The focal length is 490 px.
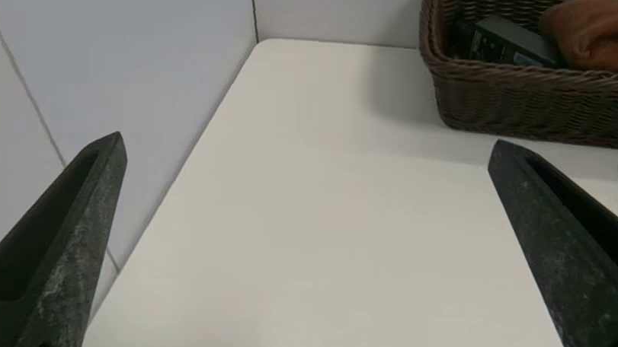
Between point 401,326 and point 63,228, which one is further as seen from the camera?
point 401,326

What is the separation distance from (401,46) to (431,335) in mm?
402

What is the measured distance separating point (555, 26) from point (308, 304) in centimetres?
35.9

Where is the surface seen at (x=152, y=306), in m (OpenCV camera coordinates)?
(-0.128, 0.109, 0.396)

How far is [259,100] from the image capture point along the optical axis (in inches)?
22.99

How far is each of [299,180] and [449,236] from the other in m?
0.15

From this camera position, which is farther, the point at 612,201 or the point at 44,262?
the point at 612,201

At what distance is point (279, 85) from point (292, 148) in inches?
4.61

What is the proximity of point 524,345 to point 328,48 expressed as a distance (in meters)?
0.43

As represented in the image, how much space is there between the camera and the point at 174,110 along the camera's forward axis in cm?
48.5

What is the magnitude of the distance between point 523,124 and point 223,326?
0.34 meters

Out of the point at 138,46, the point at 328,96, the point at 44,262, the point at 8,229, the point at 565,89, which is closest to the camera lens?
the point at 44,262

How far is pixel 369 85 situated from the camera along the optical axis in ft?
1.95

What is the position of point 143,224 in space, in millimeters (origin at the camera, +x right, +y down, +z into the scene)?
(-156, 48, 453)

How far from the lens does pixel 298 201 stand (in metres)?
0.47

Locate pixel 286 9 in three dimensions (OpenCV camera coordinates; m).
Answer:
(-0.031, -0.220, 0.651)

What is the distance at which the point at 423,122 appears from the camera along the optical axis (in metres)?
0.54

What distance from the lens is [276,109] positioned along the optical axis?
570mm

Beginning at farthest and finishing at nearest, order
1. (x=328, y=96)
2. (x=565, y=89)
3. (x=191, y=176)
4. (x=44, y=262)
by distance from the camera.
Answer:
(x=328, y=96) > (x=191, y=176) > (x=565, y=89) > (x=44, y=262)

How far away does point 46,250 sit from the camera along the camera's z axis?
0.08 m

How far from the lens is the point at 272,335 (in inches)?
14.80

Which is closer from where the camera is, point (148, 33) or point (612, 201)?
point (148, 33)

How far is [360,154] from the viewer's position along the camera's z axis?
0.51 m
